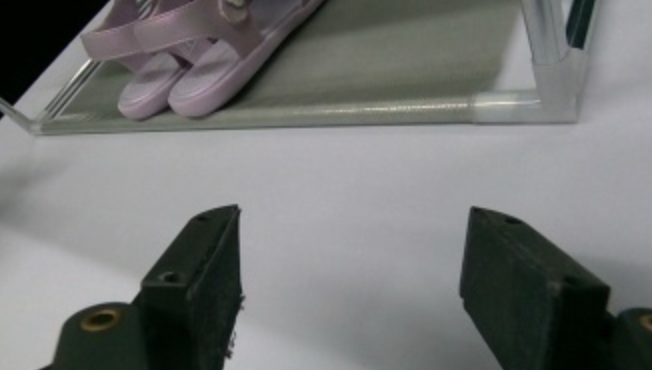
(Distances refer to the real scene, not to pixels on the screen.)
[request] distance pixel (57, 211) and pixel (513, 331)
[reply] 332 mm
[request] how far pixel (605, 307) from pixel (115, 113)
[reply] 375 mm
[request] What's the z-distance of pixel (57, 211) from the camera?
[reply] 315 mm
[request] Of pixel (115, 113) and pixel (605, 307), which one is farther from the camera?
[reply] pixel (115, 113)
